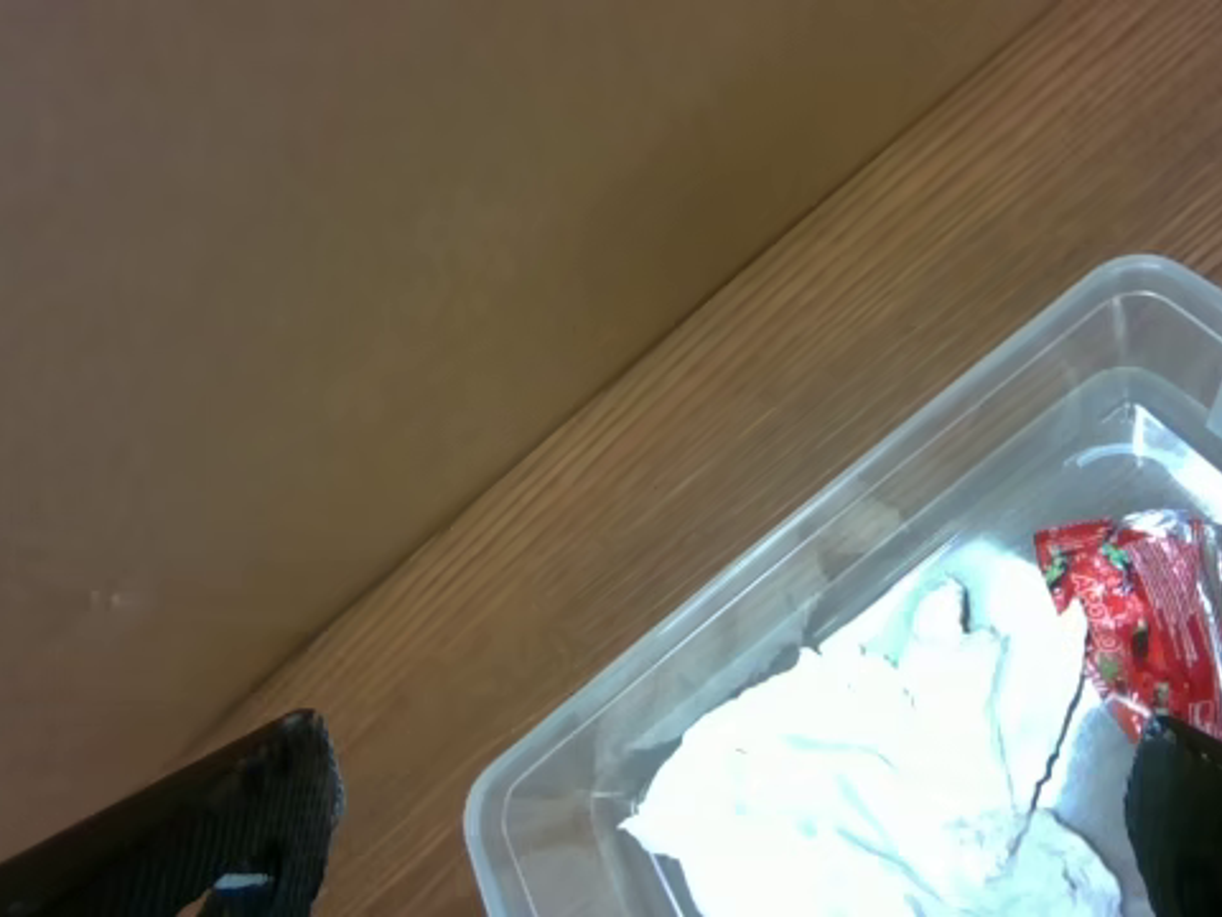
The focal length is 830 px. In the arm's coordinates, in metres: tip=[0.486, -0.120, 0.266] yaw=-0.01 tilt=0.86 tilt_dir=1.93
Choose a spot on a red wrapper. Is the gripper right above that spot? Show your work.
Red wrapper: pixel (1134, 569)
Spot straight below the gripper: (988, 764)
Offset right in the image ≈ 0.059 m
Offset up in the image ≈ 0.069 m
Image right, in the arm's axes = (cos(yaw), sin(yaw)) = (cos(-0.01), sin(-0.01)) = (1.000, -0.010)
Image up, in the arm's axes = (-sin(yaw), cos(yaw)) = (0.010, 1.000)
Move = offset right × image right + offset up × image up = 0.059 × (1.000, -0.010) + 0.069 × (0.010, 1.000) = (0.060, 0.068) m
Target = tip + move = (0.486, -0.120) + (0.060, 0.068) = (0.546, -0.052) m
Length of the move = √(0.060² + 0.068²) = 0.091 m
Lined up (within 0.02 m)? 0.091 ≥ 0.02, so no
